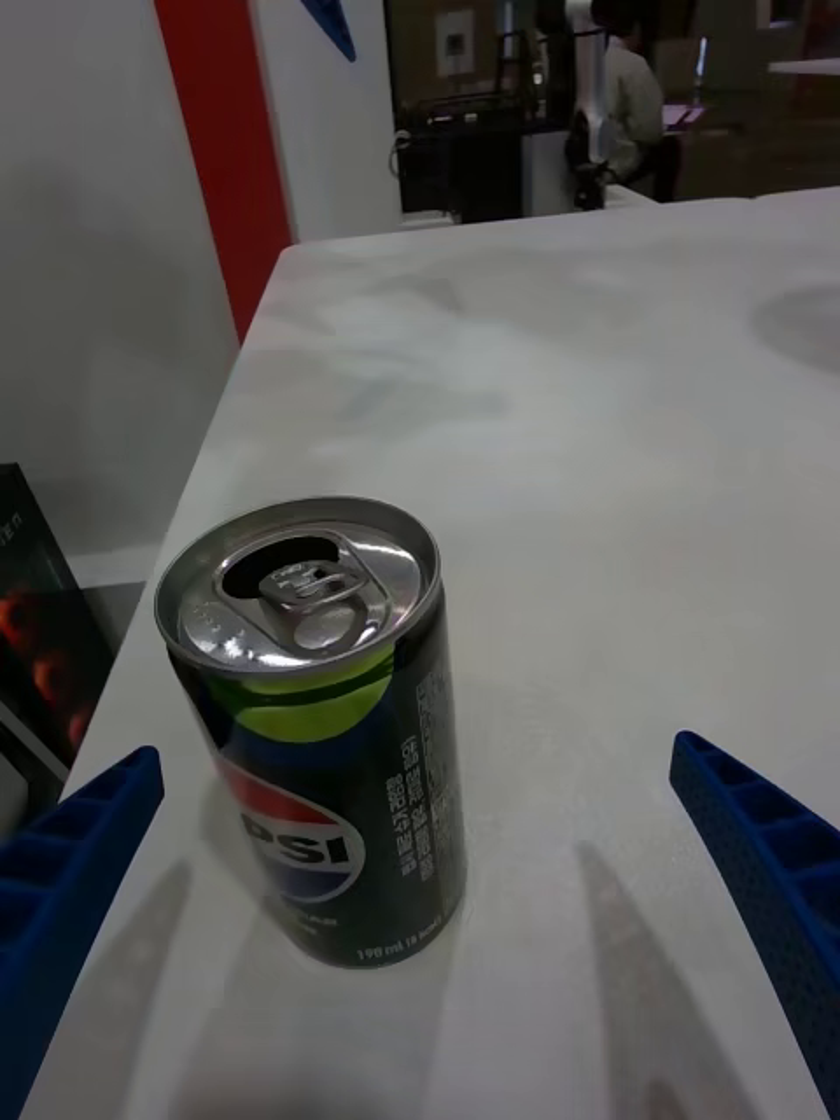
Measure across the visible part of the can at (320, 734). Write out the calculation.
Actual span: about 4.5 cm
Opposite edges: (211, 745), (452, 721)
Span in the image = sqrt((452 - 211)^2 + (745 - 721)^2) = 242 px
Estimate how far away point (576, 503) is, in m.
0.325
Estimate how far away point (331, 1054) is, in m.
0.150
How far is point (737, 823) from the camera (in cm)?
11.0
